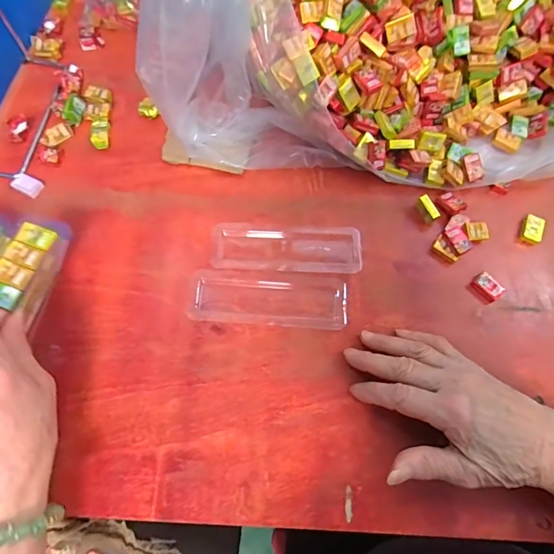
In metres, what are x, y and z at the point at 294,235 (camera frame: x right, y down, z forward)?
(0.017, -0.040, 0.375)

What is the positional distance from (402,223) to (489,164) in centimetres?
11.3

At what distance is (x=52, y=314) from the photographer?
1.115 feet

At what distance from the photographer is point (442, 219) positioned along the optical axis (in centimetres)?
38.6

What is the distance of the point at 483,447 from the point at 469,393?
0.116ft

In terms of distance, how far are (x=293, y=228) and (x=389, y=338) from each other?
0.136m

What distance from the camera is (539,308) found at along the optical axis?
358 mm

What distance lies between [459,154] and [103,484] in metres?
0.429

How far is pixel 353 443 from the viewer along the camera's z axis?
1.039 feet

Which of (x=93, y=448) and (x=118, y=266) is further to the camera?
(x=118, y=266)

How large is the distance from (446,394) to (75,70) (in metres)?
0.484

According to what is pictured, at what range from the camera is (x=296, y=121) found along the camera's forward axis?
0.379 meters

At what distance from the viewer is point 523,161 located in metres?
0.385

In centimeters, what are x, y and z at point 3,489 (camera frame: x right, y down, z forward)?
(-15.9, 12.3, 22.7)

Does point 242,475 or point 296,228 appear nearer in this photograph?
point 242,475

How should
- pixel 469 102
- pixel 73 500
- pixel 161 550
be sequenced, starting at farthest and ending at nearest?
pixel 469 102 > pixel 161 550 > pixel 73 500

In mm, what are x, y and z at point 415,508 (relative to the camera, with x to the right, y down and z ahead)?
(107, 179, 302)

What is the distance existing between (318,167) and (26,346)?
30.0 cm

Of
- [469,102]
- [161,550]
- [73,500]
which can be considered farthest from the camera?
[469,102]

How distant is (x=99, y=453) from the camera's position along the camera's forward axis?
306 millimetres

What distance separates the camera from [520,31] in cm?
38.7

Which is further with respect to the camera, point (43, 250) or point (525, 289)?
point (525, 289)

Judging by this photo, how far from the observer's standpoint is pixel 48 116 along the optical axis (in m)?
0.406
